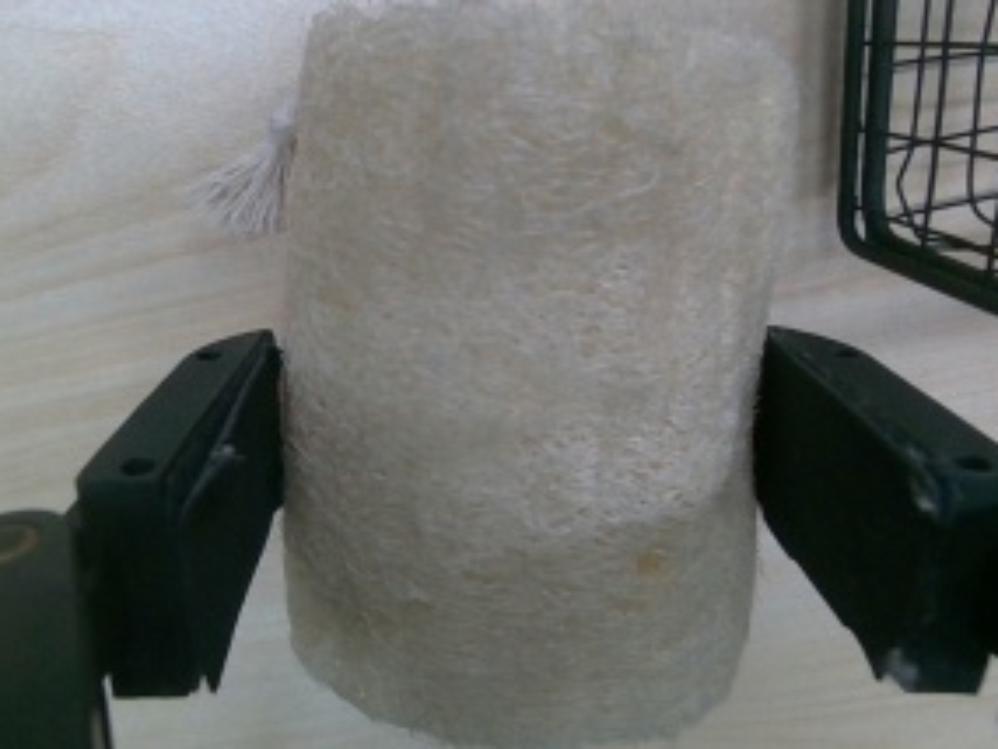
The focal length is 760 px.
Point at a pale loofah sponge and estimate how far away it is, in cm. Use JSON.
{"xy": [541, 176], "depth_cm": 7.1}
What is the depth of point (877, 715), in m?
0.183
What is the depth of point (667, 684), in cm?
8.2
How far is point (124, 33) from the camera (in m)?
0.115
